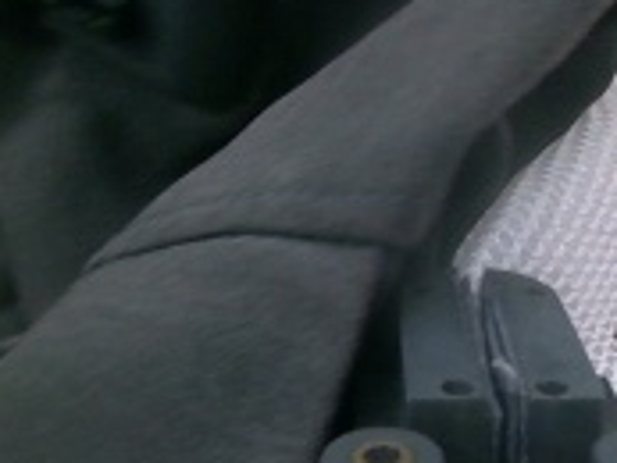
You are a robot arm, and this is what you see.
Input: How far do you reckon the spot at (586, 386) is from the spot at (454, 365) in metres?
Output: 0.014 metres
Input: How far does the camera sit from the spot at (287, 429) in metres?
Output: 0.082 metres
Input: What is the distance between the camera and the spot at (176, 425) in metres?
Output: 0.082 metres
